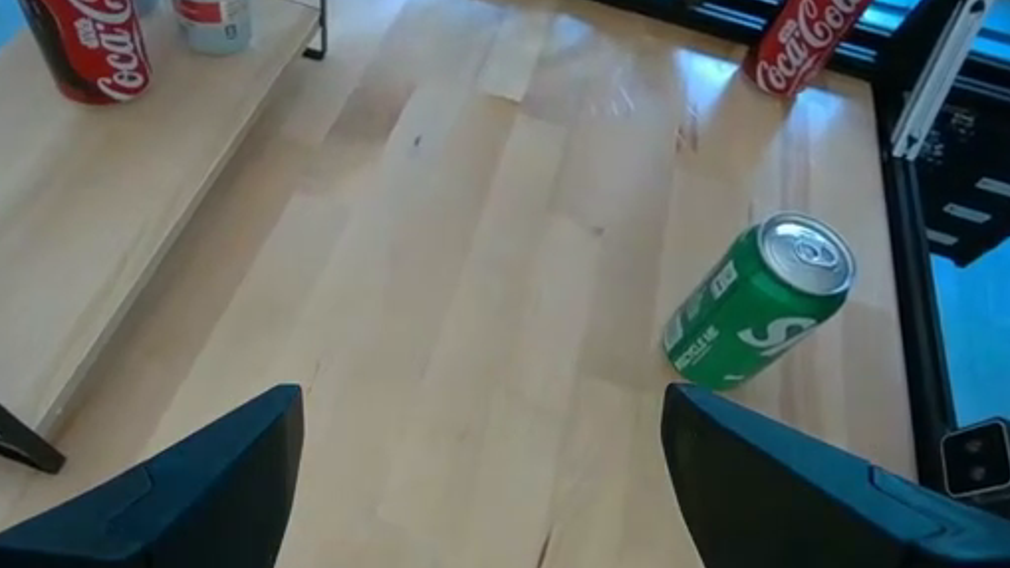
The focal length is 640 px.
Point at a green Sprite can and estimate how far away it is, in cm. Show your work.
Position in the image: (774, 288)
Endpoints: (718, 263), (797, 342)
Size in the image = √((797 − 718)² + (342 − 263)²) = 112 px
Physical size ≈ 6.1 cm
Depth = focal length × physical size ÷ size in the image = 640 × 6.1 ÷ 112 = 34.9 cm
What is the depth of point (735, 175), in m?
0.55
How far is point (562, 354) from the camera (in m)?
0.44
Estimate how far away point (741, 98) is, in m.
0.61
